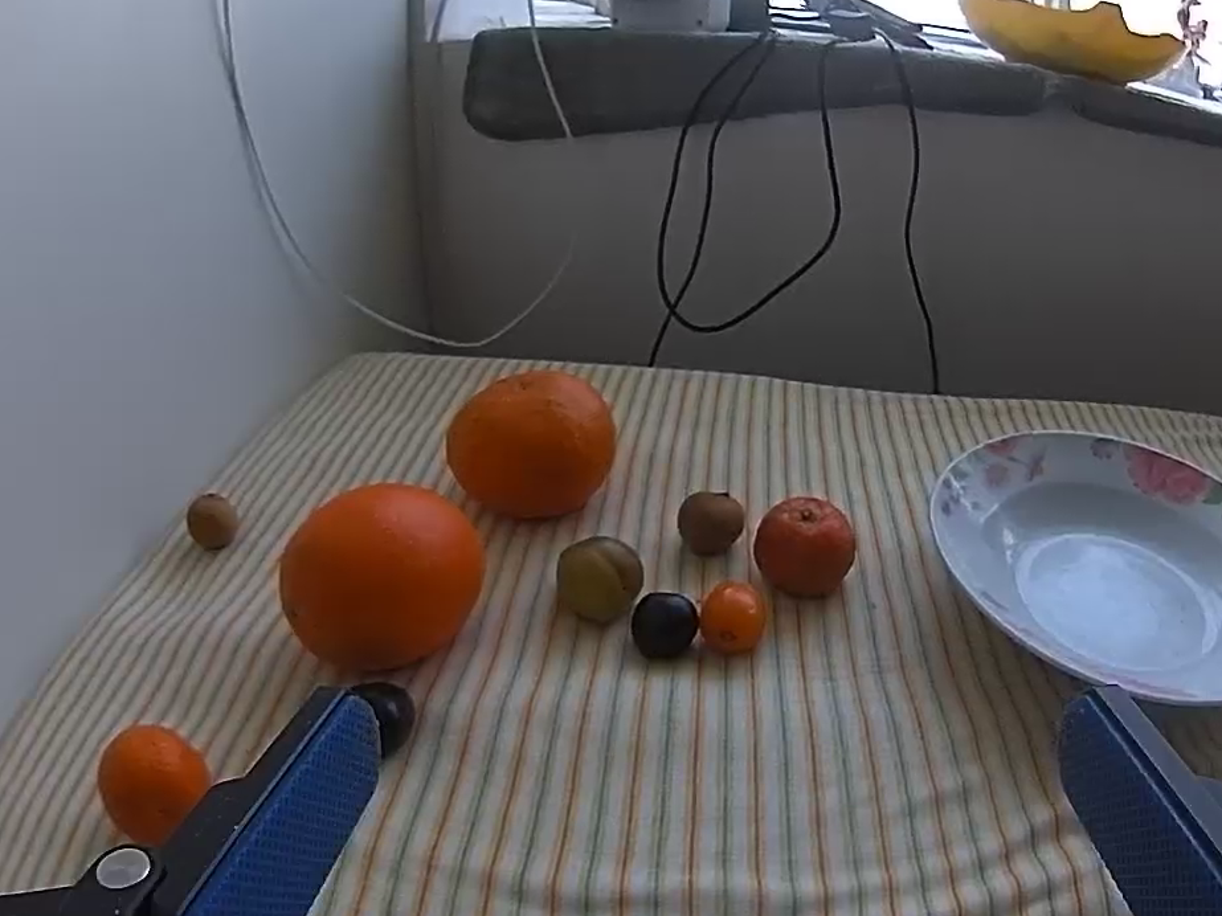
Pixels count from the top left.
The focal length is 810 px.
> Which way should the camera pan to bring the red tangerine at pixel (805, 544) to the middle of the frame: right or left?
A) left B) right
B
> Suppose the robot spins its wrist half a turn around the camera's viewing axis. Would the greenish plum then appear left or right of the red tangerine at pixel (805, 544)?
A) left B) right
B
